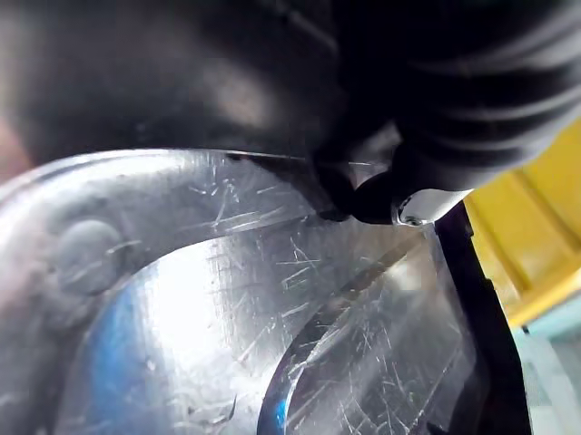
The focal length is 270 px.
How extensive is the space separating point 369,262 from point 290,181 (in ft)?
0.161

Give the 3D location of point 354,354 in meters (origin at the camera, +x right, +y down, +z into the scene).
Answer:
(0.021, 0.045, 0.098)

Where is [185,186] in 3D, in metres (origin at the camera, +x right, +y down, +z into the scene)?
(-0.029, -0.011, 0.070)

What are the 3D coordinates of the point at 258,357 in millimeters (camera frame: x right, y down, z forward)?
(-11, 37, 77)

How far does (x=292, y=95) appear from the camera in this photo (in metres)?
0.066

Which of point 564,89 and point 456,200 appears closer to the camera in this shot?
point 564,89

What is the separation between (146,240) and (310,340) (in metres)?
0.057

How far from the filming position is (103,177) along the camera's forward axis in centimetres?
6.0

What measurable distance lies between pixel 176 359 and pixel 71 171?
47 millimetres

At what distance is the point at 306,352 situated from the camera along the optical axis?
8.6cm

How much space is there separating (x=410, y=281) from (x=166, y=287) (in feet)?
0.353

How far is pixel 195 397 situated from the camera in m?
0.066

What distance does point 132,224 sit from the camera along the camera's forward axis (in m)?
0.063

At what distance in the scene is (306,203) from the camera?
3.59 inches

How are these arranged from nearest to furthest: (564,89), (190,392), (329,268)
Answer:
(564,89) → (190,392) → (329,268)

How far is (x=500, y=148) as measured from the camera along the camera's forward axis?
0.053 m

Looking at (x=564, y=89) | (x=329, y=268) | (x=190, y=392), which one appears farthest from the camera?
(x=329, y=268)

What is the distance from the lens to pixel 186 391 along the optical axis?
2.56 inches

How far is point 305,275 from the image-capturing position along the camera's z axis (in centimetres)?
9.2

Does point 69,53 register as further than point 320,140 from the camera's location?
No

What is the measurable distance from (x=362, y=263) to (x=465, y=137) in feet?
0.211

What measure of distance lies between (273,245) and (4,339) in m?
0.061
